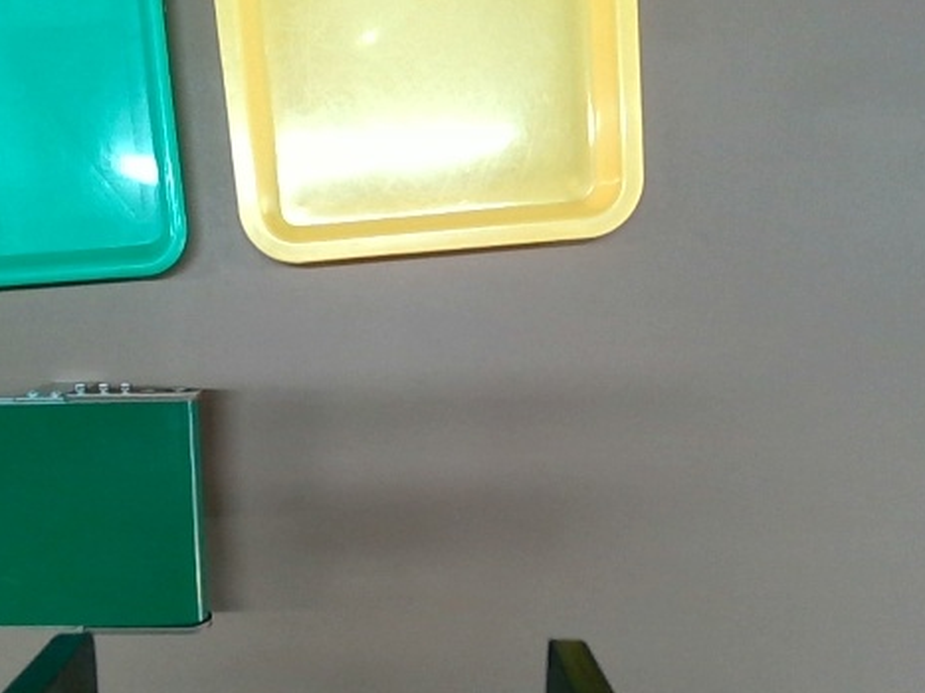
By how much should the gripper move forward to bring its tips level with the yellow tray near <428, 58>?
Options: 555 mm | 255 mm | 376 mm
376 mm
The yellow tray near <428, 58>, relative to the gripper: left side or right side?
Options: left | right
right
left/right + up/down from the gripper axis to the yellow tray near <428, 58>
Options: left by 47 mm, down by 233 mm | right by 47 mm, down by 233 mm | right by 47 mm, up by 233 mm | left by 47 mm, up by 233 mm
right by 47 mm, up by 233 mm
